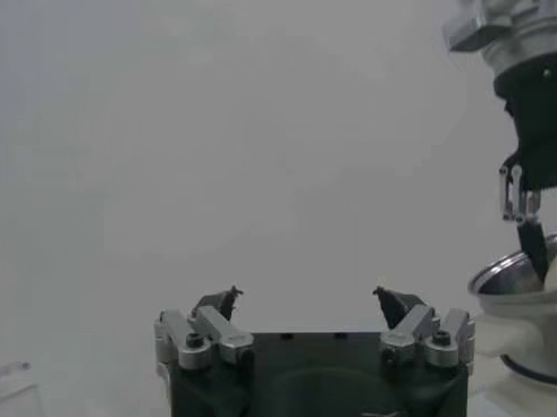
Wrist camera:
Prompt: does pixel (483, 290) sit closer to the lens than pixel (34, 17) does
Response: Yes

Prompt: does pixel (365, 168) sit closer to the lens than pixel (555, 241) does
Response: No

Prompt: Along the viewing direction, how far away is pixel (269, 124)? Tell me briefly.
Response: About 0.653 m.

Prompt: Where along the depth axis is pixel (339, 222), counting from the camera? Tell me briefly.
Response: It's about 0.641 m away.

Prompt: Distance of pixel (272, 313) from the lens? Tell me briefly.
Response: Maybe 0.632 m.

